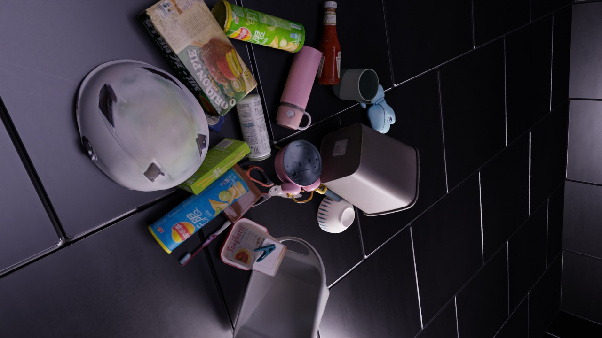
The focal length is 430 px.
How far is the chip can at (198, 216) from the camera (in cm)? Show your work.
Edges: (157, 242), (239, 176)
Physical size across the line of sight ≈ 22.1 cm
Apparent size = √((239 − 157)² + (242 − 176)²) = 105 px
Distance from the camera = focal length × physical size ÷ apparent size = 430 × 22.1 ÷ 105 = 90.5 cm
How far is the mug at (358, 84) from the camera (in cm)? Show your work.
Edges: (332, 86), (378, 86)
Physical size across the line of sight ≈ 12.5 cm
Apparent size = 378 − 332 = 46 px
Distance from the camera = focal length × physical size ÷ apparent size = 430 × 12.5 ÷ 46 = 116.8 cm
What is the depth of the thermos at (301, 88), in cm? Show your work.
Edges: (308, 46), (291, 129)
Physical size across the line of sight ≈ 20.9 cm
Apparent size = √((308 − 291)² + (129 − 46)²) = 85 px
Distance from the camera = focal length × physical size ÷ apparent size = 430 × 20.9 ÷ 85 = 105.7 cm
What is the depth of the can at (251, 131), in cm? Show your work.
Edges: (246, 95), (260, 160)
Physical size across the line of sight ≈ 15.4 cm
Apparent size = √((260 − 246)² + (160 − 95)²) = 66 px
Distance from the camera = focal length × physical size ÷ apparent size = 430 × 15.4 ÷ 66 = 100.3 cm
